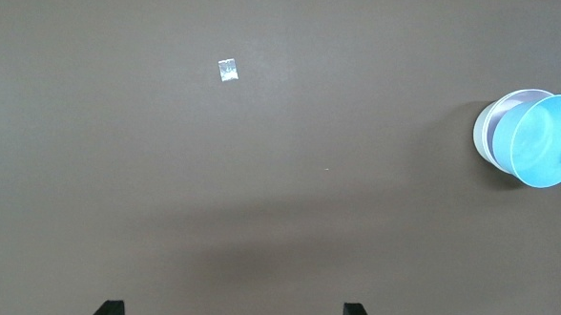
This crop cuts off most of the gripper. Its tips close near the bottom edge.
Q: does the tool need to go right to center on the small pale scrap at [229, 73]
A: No.
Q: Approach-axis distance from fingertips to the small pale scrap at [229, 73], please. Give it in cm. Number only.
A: 39.7
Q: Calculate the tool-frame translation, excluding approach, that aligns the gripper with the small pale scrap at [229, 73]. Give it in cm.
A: left: 3.3, up: 17.1
